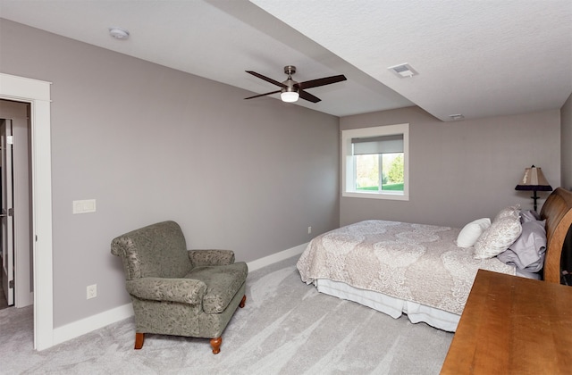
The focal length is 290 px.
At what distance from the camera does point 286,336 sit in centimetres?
253

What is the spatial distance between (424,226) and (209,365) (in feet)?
10.9

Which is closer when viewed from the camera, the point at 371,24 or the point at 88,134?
the point at 371,24

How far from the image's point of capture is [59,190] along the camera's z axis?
2.49m

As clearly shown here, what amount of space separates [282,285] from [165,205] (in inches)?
67.6

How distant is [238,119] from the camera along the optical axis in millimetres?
3963

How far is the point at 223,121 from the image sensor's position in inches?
149

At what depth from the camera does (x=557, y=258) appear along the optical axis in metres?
2.04

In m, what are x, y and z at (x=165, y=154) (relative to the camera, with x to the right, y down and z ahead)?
(-1.33, -0.36, 3.21)

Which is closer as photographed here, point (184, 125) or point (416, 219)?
point (184, 125)

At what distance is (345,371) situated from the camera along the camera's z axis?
2086 millimetres

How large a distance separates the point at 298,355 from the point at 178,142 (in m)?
2.50

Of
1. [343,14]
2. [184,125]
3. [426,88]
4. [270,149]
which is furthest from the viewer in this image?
[270,149]

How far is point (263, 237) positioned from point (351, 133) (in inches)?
110

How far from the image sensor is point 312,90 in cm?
400

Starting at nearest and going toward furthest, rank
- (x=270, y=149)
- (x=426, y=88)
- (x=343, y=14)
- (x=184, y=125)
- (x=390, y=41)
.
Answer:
1. (x=343, y=14)
2. (x=390, y=41)
3. (x=426, y=88)
4. (x=184, y=125)
5. (x=270, y=149)

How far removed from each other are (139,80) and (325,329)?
305 cm

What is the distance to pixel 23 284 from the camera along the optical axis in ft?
10.2

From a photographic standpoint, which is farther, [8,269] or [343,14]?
[8,269]

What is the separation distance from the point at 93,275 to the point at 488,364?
305cm

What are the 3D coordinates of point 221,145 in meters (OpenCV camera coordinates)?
(-0.84, -0.55, 3.76)

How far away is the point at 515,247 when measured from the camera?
7.75 feet

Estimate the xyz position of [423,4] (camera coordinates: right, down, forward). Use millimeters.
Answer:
(683, -914, 1439)
